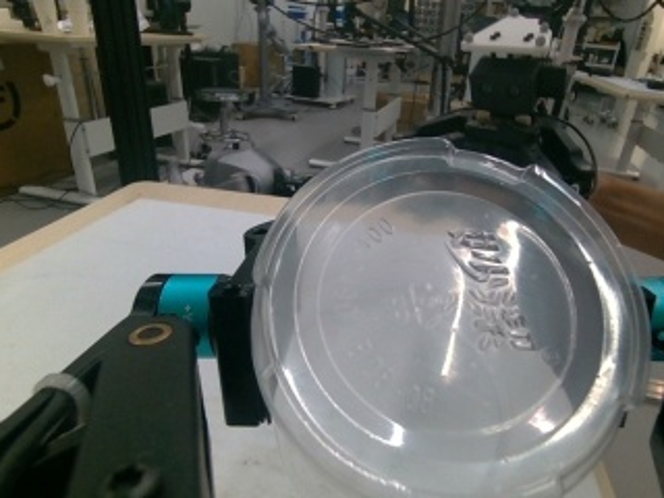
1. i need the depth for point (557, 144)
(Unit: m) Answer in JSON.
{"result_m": 0.267}
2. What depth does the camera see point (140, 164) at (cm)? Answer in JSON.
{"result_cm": 134.9}
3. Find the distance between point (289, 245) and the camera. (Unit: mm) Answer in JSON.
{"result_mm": 92}
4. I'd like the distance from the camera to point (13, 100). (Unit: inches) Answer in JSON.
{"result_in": 84.2}
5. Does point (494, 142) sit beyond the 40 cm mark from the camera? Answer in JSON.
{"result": false}
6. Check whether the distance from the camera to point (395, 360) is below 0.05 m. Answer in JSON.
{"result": false}
